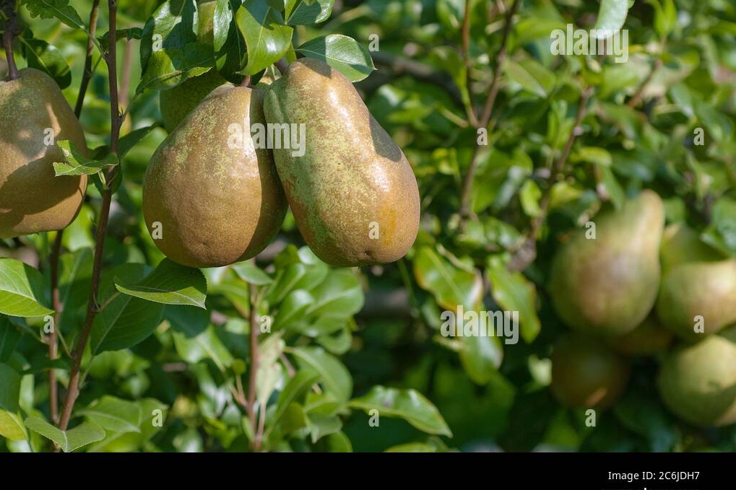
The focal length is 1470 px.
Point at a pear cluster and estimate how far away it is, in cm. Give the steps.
Position in the image: (270, 177)
Edge pixels: (144, 179), (411, 173)
Size in the image = sqrt((411 - 144)^2 + (179 - 173)^2) = 267 px
True size: about 11.9 cm
Distance = focal length * true size / size in the image = 1470 * 11.9 / 267 = 65.5 cm
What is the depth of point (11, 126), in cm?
70.3
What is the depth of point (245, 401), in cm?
96.7
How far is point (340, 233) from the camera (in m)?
0.650
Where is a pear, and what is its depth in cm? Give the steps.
Position in the image: (341, 169)
Edge pixels: (292, 64), (386, 261)
Size in the image = sqrt((386 - 292)^2 + (261 - 64)^2) = 218 px
True size: about 9.7 cm
Distance = focal length * true size / size in the image = 1470 * 9.7 / 218 = 65.4 cm
